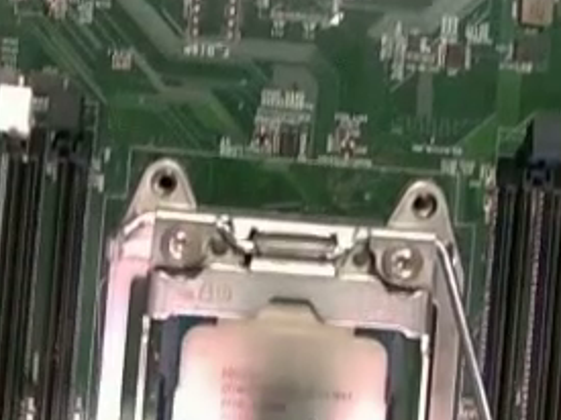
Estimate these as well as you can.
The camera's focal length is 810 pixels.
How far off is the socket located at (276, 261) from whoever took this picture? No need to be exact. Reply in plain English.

In this image, the depth of the socket located at (276, 261) is roughly 17 centimeters.

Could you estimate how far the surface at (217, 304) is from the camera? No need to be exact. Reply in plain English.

The photo places the surface at (217, 304) at a depth of 17 centimeters.

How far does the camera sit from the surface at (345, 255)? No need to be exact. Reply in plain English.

From the lens, the surface at (345, 255) is about 17 centimeters away.

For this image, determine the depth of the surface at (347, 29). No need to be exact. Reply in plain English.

The camera is separated from the surface at (347, 29) by 18 centimeters.

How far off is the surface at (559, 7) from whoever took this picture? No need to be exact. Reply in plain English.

Measured from the camera, the surface at (559, 7) is 18 centimeters away.

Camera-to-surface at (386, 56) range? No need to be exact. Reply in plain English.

The distance between the lens and the surface at (386, 56) is 18 centimeters.

